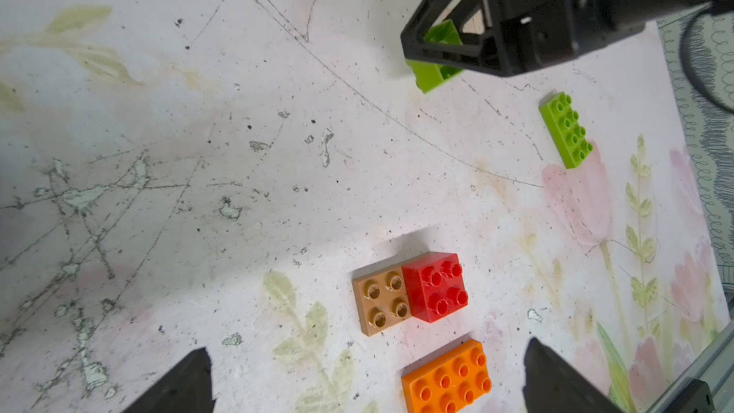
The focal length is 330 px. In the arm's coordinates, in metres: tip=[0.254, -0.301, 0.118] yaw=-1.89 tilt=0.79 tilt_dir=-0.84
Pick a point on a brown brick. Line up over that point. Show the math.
Brown brick: at (380, 303)
Going straight down, the gripper lands at: (287, 310)
Offset right in the image ≈ 0.054 m
Offset up in the image ≈ 0.001 m
Image right, in the arm's axes = (cos(yaw), sin(yaw)) = (cos(-1.89), sin(-1.89)) = (-0.314, -0.949)
Image up, in the arm's axes = (-sin(yaw), cos(yaw)) = (0.949, -0.314)
Move = offset right · image right + offset up · image up = 0.054 · (-0.314, -0.949) + 0.001 · (0.949, -0.314) = (-0.016, -0.052) m
Target = tip + move = (0.254, -0.301) + (-0.016, -0.052) = (0.238, -0.353) m
Distance to move = √((-0.016)² + (-0.052)²) = 0.054 m
Lined up to begin with (within 0.02 m)? 0.054 ≥ 0.02, so no
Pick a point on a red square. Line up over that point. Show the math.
Red square: at (435, 285)
Going straight down, the gripper lands at: (287, 310)
Offset right in the image ≈ 0.079 m
Offset up in the image ≈ 0.012 m
Image right, in the arm's axes = (cos(yaw), sin(yaw)) = (cos(-1.89), sin(-1.89)) = (-0.314, -0.949)
Image up, in the arm's axes = (-sin(yaw), cos(yaw)) = (0.949, -0.314)
Move = offset right · image right + offset up · image up = 0.079 · (-0.314, -0.949) + 0.012 · (0.949, -0.314) = (-0.013, -0.079) m
Target = tip + move = (0.254, -0.301) + (-0.013, -0.079) = (0.241, -0.380) m
Distance to move = √((-0.013)² + (-0.079)²) = 0.080 m
Lined up to begin with (within 0.02 m)? 0.080 ≥ 0.02, so no
